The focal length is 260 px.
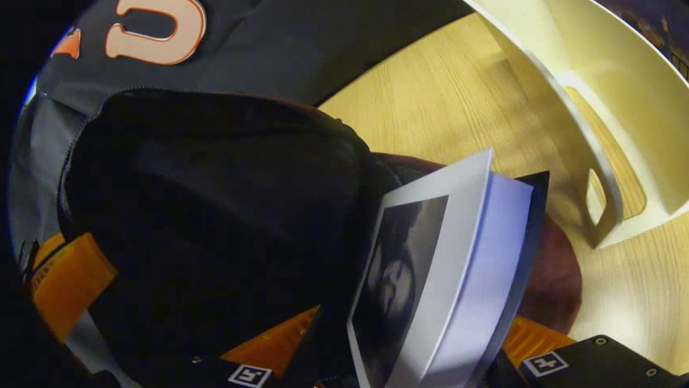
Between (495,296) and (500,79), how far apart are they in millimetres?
333

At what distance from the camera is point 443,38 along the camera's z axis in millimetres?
379

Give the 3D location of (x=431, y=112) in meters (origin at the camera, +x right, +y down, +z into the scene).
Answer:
(0.122, -0.136, 0.343)

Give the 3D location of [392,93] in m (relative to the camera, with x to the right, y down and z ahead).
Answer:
(0.080, -0.203, 0.424)

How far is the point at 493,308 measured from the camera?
0.07 m

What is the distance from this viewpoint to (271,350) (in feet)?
0.29

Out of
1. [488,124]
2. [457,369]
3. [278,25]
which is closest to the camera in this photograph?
[457,369]

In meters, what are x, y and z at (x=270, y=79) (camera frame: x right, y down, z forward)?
(-0.158, -0.260, 0.466)

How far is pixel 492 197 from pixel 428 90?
352mm

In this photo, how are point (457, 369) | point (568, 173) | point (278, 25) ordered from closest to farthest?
1. point (457, 369)
2. point (568, 173)
3. point (278, 25)

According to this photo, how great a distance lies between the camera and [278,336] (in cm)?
10.5

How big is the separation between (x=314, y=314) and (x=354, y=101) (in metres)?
0.47

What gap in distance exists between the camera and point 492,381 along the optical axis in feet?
0.19

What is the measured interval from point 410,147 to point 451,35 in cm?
28.1

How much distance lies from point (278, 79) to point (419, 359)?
0.55 m

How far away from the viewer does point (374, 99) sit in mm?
456

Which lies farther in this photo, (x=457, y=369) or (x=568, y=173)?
(x=568, y=173)

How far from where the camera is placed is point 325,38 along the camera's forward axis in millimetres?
410

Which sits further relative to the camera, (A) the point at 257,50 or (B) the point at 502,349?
(A) the point at 257,50

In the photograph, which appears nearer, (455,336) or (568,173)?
(455,336)

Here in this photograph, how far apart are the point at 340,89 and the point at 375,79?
4.07 inches

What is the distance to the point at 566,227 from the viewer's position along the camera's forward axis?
0.17 meters

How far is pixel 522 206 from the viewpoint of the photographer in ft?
0.25
